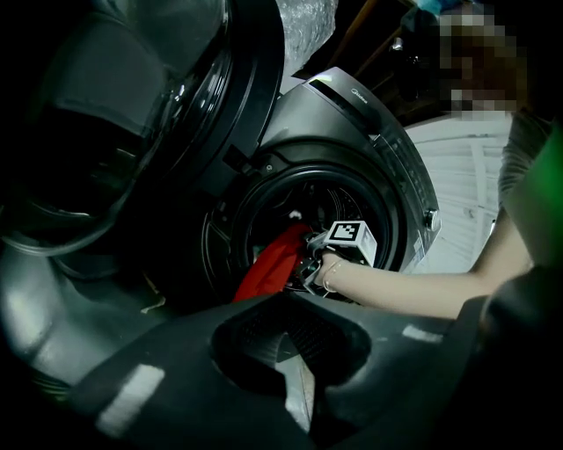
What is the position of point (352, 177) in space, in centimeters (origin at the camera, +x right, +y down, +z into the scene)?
(13.8, -9.7, 23.8)

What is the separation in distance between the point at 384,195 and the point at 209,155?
33.3 cm

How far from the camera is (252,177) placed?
0.234m

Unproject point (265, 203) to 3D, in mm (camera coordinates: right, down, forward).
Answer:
(-35, -47, 260)

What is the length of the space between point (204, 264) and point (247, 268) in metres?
0.100

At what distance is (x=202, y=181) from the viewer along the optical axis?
16.2cm

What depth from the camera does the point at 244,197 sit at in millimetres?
255

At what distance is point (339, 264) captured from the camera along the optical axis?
21.3 centimetres

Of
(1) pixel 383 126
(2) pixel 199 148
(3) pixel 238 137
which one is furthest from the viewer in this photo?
(1) pixel 383 126

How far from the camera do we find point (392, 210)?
0.256 m

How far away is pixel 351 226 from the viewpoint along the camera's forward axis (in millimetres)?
238

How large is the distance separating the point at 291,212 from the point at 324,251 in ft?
1.641

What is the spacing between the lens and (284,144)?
0.217m

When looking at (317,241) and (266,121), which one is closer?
(266,121)

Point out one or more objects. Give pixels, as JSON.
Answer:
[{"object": "red garment", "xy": [273, 264]}]

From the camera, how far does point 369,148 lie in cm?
21.5

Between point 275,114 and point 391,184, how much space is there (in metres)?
0.275

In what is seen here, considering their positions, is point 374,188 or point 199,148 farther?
point 374,188
